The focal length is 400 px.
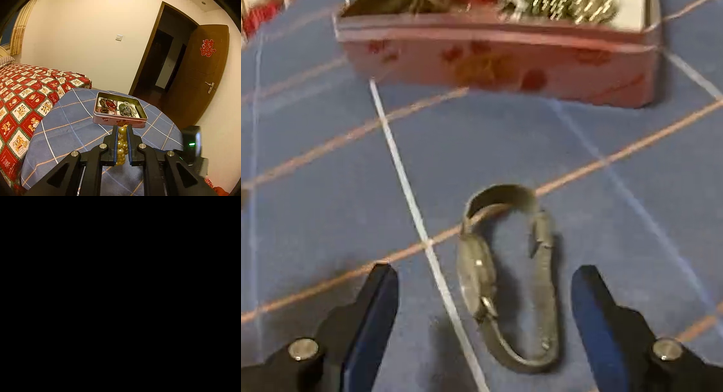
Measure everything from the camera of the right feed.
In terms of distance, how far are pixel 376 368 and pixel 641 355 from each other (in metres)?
0.063

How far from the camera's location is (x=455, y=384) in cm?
13.4

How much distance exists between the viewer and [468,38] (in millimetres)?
201

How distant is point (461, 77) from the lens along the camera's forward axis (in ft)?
0.740

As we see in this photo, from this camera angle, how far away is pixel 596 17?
22.2cm

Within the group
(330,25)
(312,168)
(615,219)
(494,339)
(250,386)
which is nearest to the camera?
(250,386)

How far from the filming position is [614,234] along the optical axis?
161 millimetres

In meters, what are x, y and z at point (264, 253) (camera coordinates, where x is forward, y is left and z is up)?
(0.181, 0.113, -0.031)

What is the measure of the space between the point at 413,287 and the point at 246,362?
0.089 meters

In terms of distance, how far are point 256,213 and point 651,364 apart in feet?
0.681

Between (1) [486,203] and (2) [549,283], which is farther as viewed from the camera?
(1) [486,203]

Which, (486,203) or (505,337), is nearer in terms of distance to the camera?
(505,337)

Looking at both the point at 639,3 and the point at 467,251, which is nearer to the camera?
the point at 467,251

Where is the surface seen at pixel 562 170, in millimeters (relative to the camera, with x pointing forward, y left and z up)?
(185, -38, 12)

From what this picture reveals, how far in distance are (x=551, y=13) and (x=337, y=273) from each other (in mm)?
204

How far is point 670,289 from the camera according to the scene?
141 mm

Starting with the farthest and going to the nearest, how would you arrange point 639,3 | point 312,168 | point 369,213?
point 639,3 → point 312,168 → point 369,213

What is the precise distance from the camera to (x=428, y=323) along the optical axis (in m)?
0.150

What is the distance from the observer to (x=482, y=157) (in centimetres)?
19.7

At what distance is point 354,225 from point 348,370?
0.385ft

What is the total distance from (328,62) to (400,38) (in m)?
0.091

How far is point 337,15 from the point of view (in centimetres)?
22.7

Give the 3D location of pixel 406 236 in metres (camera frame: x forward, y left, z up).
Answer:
(0.176, 0.034, -0.018)
